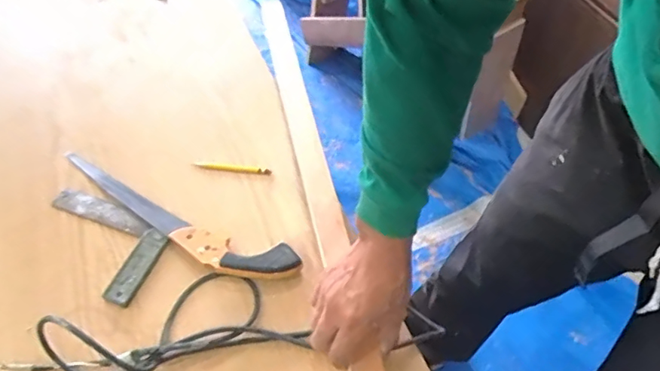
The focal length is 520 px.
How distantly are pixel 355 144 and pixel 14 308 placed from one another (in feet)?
3.750

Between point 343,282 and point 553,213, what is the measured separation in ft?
0.863

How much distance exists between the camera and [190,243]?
67.9cm

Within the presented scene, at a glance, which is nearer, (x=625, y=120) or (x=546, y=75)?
(x=625, y=120)

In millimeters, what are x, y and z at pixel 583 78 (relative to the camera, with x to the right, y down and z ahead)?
(282, -119, 581)

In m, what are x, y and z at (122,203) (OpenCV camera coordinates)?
(-0.290, 0.025, 0.730)

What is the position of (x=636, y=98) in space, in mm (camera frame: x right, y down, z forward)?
(273, -78, 466)

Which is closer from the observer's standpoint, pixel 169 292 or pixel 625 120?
pixel 625 120

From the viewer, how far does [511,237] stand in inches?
26.16

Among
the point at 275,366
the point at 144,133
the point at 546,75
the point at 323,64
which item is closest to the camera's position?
the point at 275,366

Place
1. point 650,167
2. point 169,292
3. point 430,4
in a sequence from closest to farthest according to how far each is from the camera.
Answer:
point 430,4 → point 650,167 → point 169,292

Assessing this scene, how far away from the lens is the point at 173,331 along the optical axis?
2.058 ft

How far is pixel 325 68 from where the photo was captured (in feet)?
6.118

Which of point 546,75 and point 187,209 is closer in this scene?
point 187,209

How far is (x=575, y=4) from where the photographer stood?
1.442 m

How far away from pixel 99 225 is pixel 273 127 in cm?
38.4

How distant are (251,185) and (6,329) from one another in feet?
1.131

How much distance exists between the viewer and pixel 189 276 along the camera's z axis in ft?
2.192

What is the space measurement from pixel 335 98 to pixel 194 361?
1264 millimetres

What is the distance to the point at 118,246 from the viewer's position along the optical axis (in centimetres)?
68.8

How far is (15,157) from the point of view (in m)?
0.816

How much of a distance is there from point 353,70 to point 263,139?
94.9 centimetres

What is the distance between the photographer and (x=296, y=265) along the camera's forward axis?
662mm
